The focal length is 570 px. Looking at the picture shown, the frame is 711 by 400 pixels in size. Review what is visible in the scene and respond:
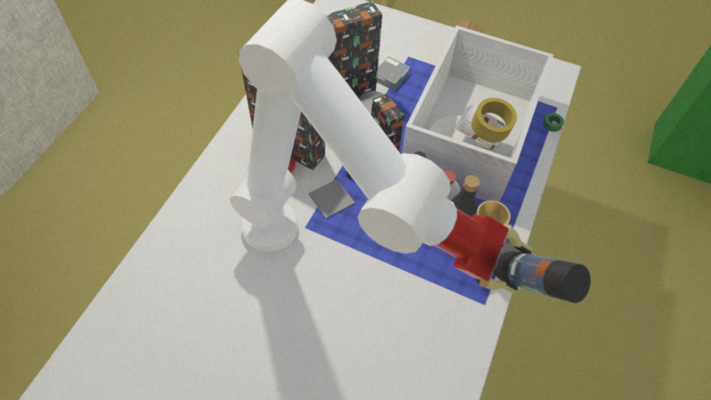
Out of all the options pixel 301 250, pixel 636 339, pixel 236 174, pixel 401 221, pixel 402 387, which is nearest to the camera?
pixel 401 221

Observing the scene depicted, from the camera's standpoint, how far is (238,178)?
142.5 cm

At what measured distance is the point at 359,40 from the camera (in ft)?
4.465

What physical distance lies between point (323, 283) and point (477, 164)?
0.444 m

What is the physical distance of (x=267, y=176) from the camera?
3.566 ft

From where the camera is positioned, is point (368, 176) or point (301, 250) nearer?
point (368, 176)

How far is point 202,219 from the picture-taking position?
135.8 cm

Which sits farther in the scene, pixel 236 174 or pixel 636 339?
pixel 636 339

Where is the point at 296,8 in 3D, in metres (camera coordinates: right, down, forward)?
(-0.084, -0.271, 0.811)

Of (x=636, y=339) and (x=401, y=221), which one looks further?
(x=636, y=339)

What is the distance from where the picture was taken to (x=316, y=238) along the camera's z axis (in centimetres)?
133.9

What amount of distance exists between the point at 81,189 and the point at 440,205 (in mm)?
2094

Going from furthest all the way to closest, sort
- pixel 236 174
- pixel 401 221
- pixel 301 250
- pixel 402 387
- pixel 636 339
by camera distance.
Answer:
pixel 636 339 > pixel 236 174 > pixel 301 250 > pixel 402 387 > pixel 401 221

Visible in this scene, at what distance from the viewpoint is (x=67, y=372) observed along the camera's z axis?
115.3cm

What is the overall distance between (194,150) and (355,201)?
142.7 centimetres

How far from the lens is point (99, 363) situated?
1.164 metres

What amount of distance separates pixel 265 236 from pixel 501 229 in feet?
1.910

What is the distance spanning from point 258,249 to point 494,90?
804mm

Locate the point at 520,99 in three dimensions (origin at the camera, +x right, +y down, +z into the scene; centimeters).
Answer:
(45.9, -28.0, 159.7)

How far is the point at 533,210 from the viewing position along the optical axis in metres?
1.400

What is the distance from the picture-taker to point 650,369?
2.112m

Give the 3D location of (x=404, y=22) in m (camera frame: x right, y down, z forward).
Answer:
(0.150, -0.546, 1.764)

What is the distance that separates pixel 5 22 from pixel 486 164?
75.15 inches
